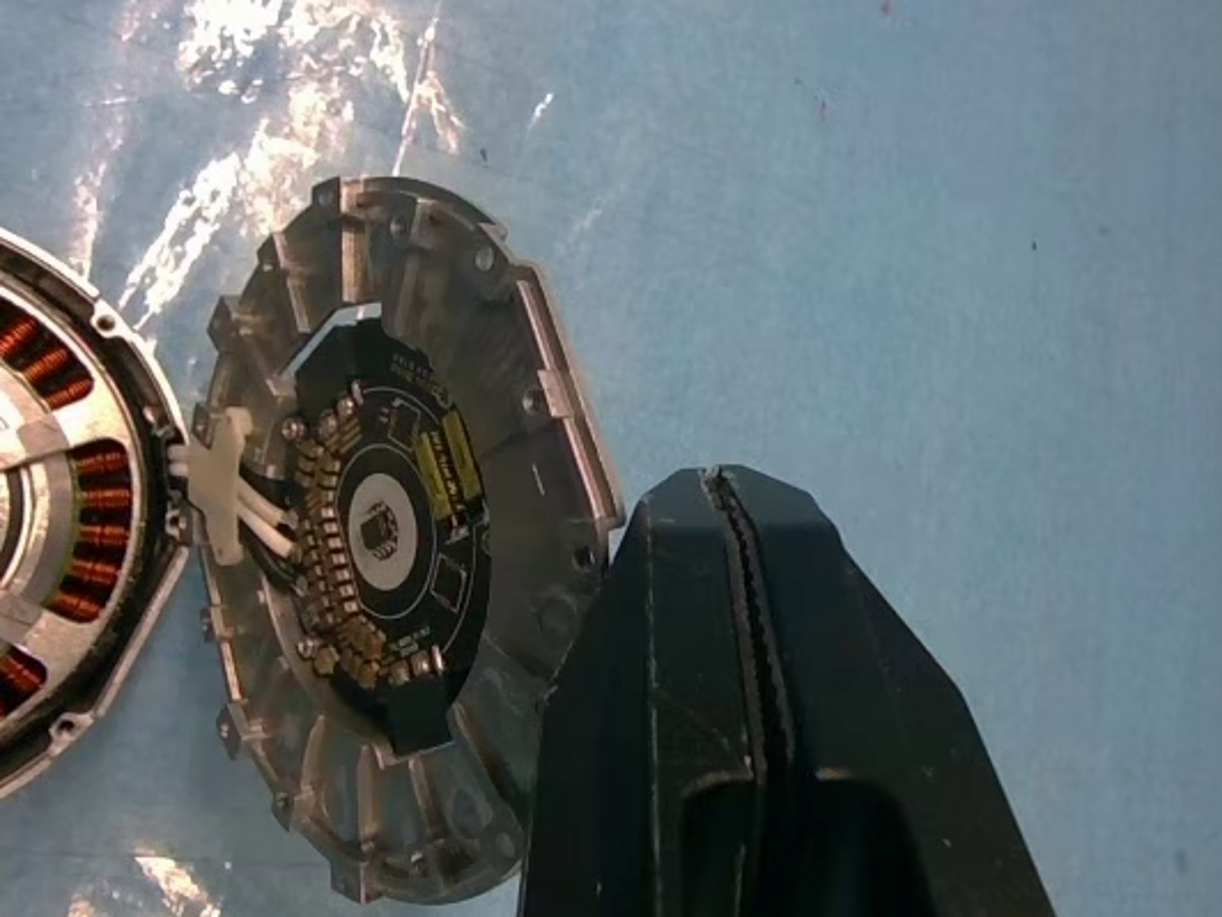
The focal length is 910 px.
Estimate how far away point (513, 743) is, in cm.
10.2
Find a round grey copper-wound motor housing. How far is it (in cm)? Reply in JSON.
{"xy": [419, 823], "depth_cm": 11.2}
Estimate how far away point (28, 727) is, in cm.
14.4
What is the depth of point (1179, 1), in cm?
34.2
